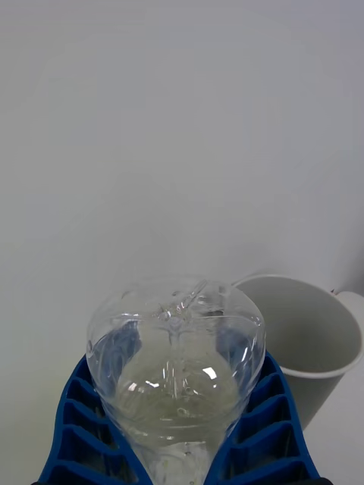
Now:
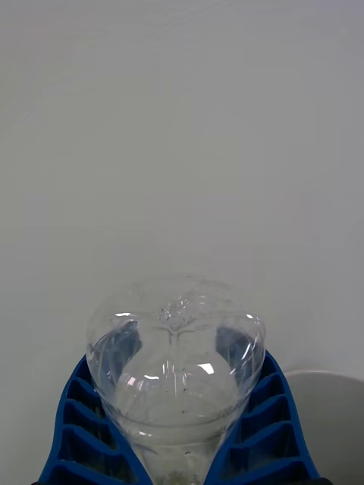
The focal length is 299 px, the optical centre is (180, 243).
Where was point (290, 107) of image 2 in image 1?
[267, 82]
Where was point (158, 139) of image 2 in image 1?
[168, 121]
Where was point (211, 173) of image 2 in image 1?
[205, 141]
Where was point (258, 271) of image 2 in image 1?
[235, 207]
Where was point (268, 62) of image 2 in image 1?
[252, 47]
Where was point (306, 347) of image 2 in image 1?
[266, 257]
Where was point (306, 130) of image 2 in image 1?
[279, 98]
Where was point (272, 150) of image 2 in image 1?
[251, 118]
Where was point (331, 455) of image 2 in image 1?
[275, 323]
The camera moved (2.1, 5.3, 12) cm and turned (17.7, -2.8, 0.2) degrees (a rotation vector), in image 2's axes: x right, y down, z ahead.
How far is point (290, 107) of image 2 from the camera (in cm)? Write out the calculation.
Match in image 1: (267, 82)
Lens distortion: small
With the camera's turn undone = (267, 82) rotated by (-17.7, 2.8, -0.2) degrees = (273, 185)
Parallax in y = 185 − 107 = 78 px
Pixels from centre = 185 − 243 = -58 px
Depth = (focal length × move down − pixels from centre × move ahead) / parallax = (299 × 5.3 − (-58) × 12) / 78 = (1584.7 − (-696)) / 78 = 2280.7 / 78 = 29.2 cm
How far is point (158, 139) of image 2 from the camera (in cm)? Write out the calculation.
Match in image 1: (168, 121)
Lens distortion: small
With the camera's turn undone = (168, 121) rotated by (-17.7, 2.8, -0.2) degrees = (183, 220)
Parallax in y = 220 − 139 = 81 px
Pixels from centre = 220 − 243 = -23 px
Depth = (focal length × move down − pixels from centre × move ahead) / parallax = (299 × 5.3 − (-23) × 12) / 81 = (1584.7 − (-276)) / 81 = 1860.7 / 81 = 23.0 cm
